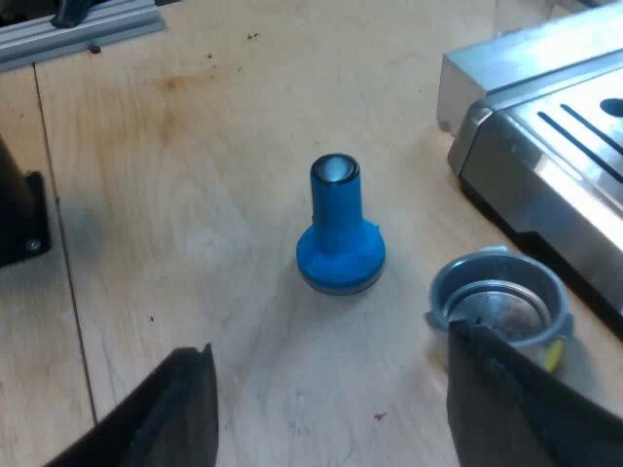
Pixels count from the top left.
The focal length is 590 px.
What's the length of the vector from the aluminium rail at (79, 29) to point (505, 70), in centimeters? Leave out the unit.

36.7

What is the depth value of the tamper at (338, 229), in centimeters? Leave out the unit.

30.6

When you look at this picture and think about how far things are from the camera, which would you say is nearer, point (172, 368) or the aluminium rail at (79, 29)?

point (172, 368)

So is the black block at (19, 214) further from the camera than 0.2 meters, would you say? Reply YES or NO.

YES

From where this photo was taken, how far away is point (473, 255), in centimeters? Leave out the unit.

29.2

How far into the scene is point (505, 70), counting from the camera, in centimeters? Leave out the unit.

37.4

